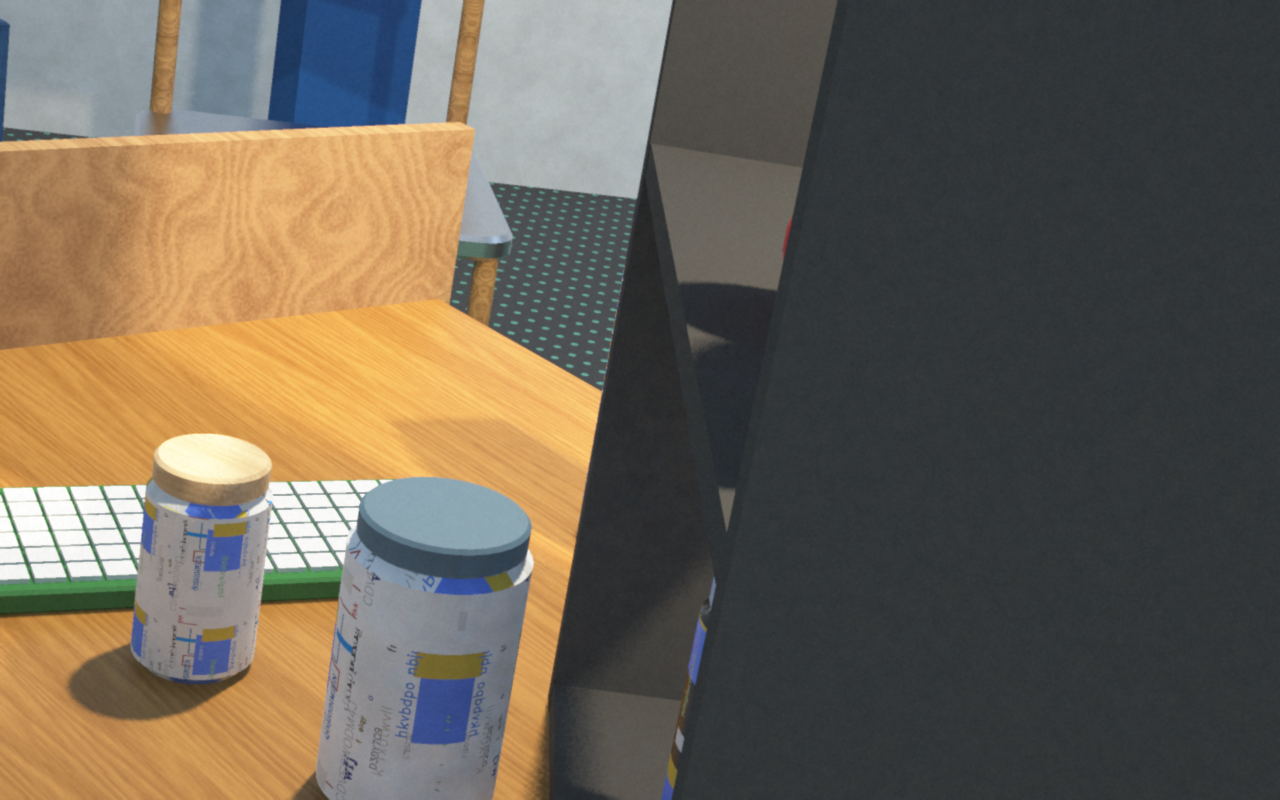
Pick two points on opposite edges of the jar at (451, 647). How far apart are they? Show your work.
Real size ≈ 8.5 cm
Opposite edges: (334, 631), (516, 656)
Size in pixels = √((516 − 334)² + (656 − 631)²) = 184 px
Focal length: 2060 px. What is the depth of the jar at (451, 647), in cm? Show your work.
Depth = focal length × real size ÷ size in pixels = 2060 × 8.5 ÷ 184 = 95.2 cm
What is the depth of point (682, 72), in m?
0.971
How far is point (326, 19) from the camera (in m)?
2.940
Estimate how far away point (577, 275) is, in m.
3.813
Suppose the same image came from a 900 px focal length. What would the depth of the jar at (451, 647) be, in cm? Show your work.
Depth = focal length × real size ÷ size in pixels = 900 × 8.5 ÷ 184 = 41.6 cm
